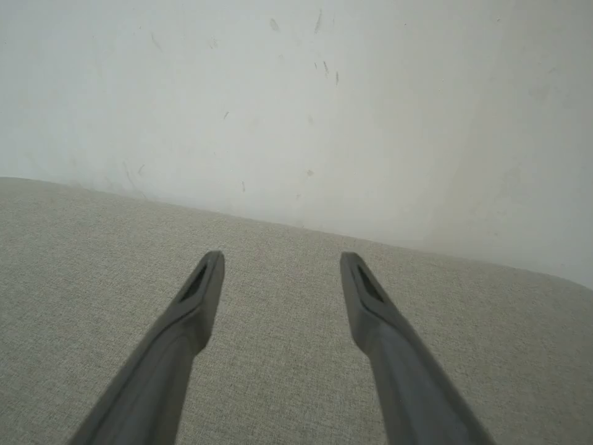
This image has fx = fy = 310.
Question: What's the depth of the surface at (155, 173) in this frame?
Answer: 611 mm.

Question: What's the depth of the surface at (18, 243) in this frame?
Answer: 342 mm.

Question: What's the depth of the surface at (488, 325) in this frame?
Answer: 308 mm.

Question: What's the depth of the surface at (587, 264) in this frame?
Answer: 490 mm.

